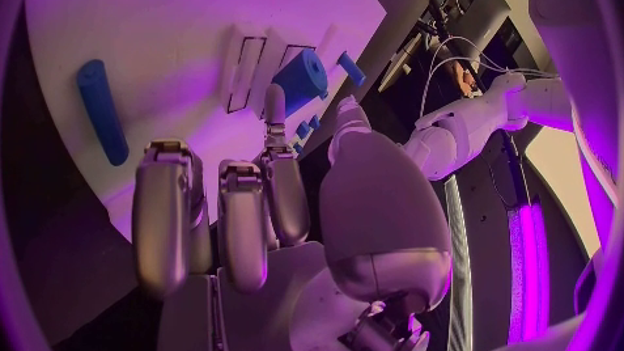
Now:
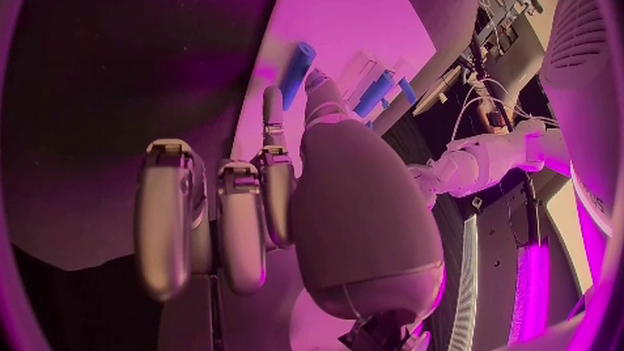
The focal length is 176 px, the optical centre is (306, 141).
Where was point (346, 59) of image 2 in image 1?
[210, 53]
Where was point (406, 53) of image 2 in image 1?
[337, 19]
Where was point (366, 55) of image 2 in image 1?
[243, 35]
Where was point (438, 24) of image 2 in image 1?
out of view
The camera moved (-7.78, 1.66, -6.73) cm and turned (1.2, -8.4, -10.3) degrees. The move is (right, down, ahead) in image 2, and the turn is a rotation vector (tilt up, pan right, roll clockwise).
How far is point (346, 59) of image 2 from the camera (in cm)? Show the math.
Match in image 1: (210, 53)
Lens distortion: too large to triangulate
Depth ≈ 17.2 cm
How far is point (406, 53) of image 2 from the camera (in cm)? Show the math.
Match in image 1: (337, 19)
Lens distortion: too large to triangulate
Depth ≈ 23.6 cm
